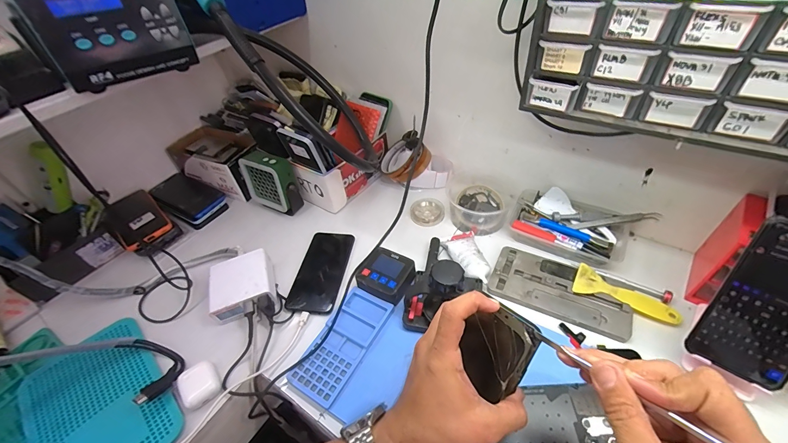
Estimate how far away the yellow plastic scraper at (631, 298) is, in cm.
44.5
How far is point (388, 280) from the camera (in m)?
0.473
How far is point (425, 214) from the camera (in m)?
0.591
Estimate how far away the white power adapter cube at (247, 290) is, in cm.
50.5
